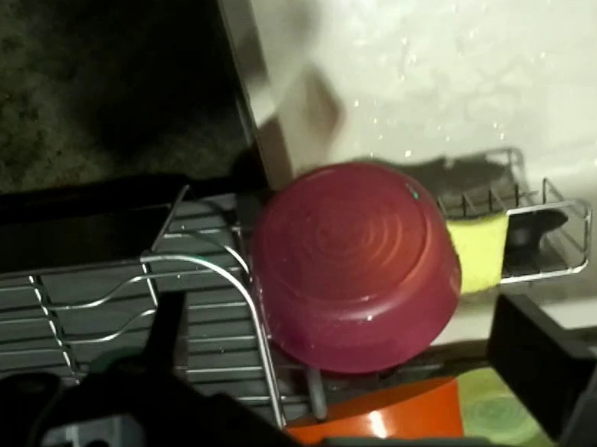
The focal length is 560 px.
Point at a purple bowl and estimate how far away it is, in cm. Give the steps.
Location: (357, 268)
Opposite edges: (325, 166), (386, 369)
Span in pixels = √((386 - 325)² + (369 - 166)²) = 212 px
Actual span ≈ 10.9 cm
Distance from the camera = focal length · actual span / span in pixels = 560 · 10.9 / 212 = 28.8 cm
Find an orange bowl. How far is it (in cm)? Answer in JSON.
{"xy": [396, 418], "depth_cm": 34.7}
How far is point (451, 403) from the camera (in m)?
0.36
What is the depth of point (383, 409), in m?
0.35
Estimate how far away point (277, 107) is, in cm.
42.4
